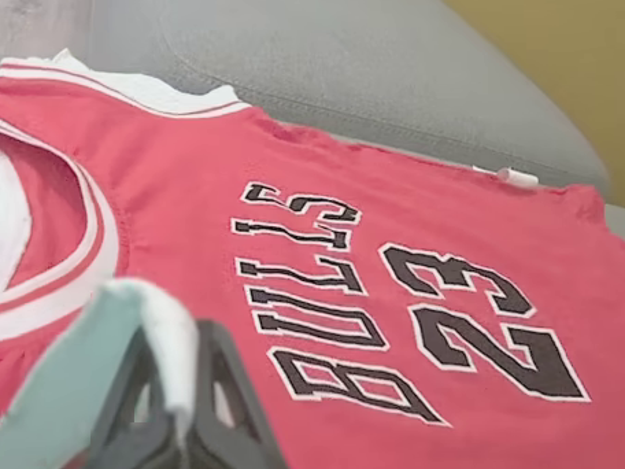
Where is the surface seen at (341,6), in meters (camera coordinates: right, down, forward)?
(0.031, -0.267, 0.831)

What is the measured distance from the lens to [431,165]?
48.8cm

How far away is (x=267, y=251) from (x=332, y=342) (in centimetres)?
5.7

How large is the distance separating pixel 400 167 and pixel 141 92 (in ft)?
0.574

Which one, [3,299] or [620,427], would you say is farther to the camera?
[620,427]

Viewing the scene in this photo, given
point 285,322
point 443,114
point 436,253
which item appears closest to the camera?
point 285,322

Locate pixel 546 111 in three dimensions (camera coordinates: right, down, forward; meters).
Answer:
(0.269, -0.142, 0.865)

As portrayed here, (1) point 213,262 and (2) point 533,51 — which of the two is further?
(2) point 533,51

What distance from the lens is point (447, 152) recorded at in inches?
28.54

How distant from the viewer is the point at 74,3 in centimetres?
158.9

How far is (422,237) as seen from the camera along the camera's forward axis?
15.22 inches

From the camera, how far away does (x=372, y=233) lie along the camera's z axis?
0.370m

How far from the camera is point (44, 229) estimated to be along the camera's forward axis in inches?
10.45

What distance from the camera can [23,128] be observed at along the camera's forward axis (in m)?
0.322

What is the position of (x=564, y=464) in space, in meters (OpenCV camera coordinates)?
(0.100, 0.093, 0.286)

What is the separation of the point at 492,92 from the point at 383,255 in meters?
0.517

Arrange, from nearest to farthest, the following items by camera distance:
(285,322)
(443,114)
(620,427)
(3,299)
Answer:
(3,299), (285,322), (620,427), (443,114)

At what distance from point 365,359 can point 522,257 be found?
0.170 meters

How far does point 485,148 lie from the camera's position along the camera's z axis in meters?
0.745

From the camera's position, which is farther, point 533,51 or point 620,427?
point 533,51

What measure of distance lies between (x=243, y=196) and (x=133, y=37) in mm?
438

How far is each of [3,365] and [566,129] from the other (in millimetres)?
779

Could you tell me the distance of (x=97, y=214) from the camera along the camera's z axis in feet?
0.918
